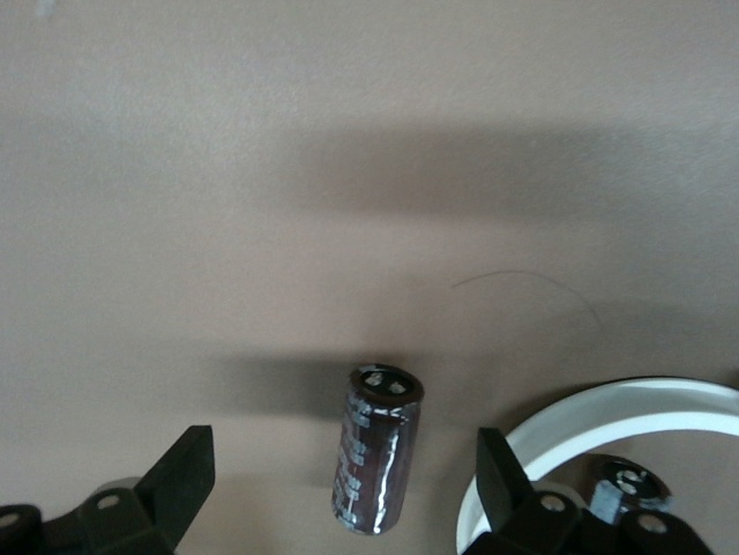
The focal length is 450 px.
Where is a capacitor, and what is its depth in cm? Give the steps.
Position in the image: (375, 449)
Endpoints: (362, 532), (389, 365)
Size in pixels = √((389 - 362)² + (532 - 365)²) = 169 px
Real size ≈ 6.7 cm
Distance from the camera = focal length × real size / size in pixels = 450 × 6.7 / 169 = 17.8 cm
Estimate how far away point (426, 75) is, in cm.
15.6
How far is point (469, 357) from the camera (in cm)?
18.5
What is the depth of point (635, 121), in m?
0.157
